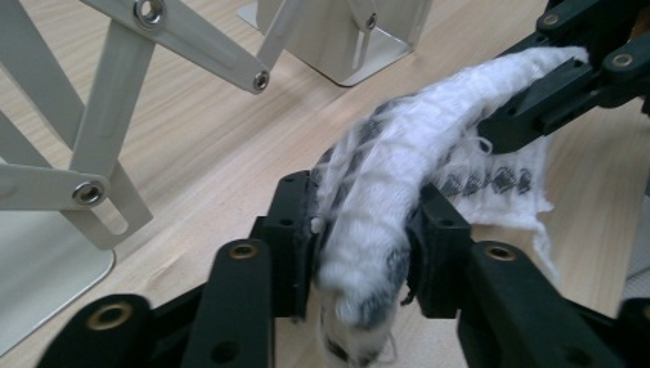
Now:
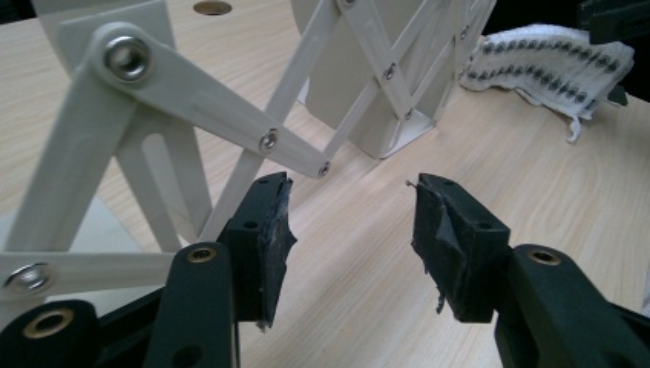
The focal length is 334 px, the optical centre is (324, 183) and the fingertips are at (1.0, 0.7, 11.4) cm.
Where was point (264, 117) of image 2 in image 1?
out of view
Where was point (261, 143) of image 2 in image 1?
[136, 13]
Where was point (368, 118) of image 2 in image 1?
[324, 29]
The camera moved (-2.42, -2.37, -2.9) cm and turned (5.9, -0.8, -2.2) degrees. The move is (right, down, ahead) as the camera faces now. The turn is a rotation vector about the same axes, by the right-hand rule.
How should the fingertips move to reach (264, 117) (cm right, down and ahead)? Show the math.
Match in image 1: out of view, so can't triangulate
Depth by eye: about 11.7 cm
Right of the camera = (x - centre x) * depth / focal length = (264 - 324) * 11.7 / 334 = -2.1 cm
Down from the camera = (y - centre y) * depth / focal length = (117 - 183) * 11.7 / 334 = -2.3 cm
From the fingertips = (right, down, depth) - fingertips = (-2.1, -2.3, 11.7) - (1.0, 0.7, 11.4) = (-3.1, -3.0, 0.3) cm
Between the fingers? no
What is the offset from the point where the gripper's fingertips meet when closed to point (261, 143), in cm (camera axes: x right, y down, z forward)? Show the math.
Match in image 1: (136, 13)
Lens distortion: small
Corrected for the turn = (136, 13) rotated by (-5.9, 0.8, 2.2) degrees = (156, 49)
Parallax in x = 156 - 261 = -105 px
Pixels from centre = 156 - 324 = -168 px
Depth = (focal length * move right - pixels from centre * move ahead) / parallax = (334 * (-2.42) - (-168) * (-2.9)) / (-105) = (-808.28 - 487.2) / (-105) = -1295.48 / (-105) = 12.3 cm
Right of the camera = (x - centre x) * depth / focal length = (261 - 324) * 12.3 / 334 = -2.3 cm
Down from the camera = (y - centre y) * depth / focal length = (143 - 183) * 12.3 / 334 = -1.5 cm
From the fingertips = (right, down, depth) - fingertips = (-2.3, -1.5, 12.3) - (1.0, 0.7, 11.4) = (-3.3, -2.2, 0.9) cm
Between the fingers? no
